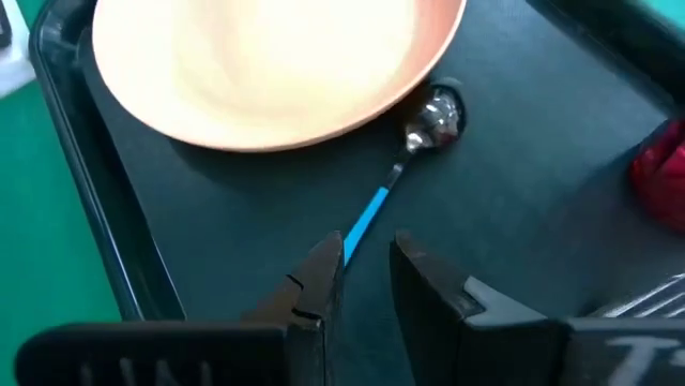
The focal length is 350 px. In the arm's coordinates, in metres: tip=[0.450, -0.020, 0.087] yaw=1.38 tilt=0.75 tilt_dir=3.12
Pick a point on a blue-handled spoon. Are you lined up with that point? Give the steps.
Blue-handled spoon: pixel (367, 217)
Going straight down, the gripper lands at: (383, 282)
Offset right in the image ≈ -0.008 m
Offset up in the image ≈ 0.034 m
Image right, in the arm's axes = (cos(yaw), sin(yaw)) = (cos(1.38), sin(1.38)) = (0.190, 0.982)
Image up, in the arm's axes = (-sin(yaw), cos(yaw)) = (-0.982, 0.190)
Move = offset right · image right + offset up · image up = -0.008 · (0.190, 0.982) + 0.034 · (-0.982, 0.190) = (-0.035, -0.001) m
Target = tip + move = (0.450, -0.020) + (-0.035, -0.001) = (0.415, -0.021) m
Length of the move = √((-0.035)² + (-0.001)²) = 0.035 m
Lined up (within 0.02 m)? 0.035 ≥ 0.02, so no
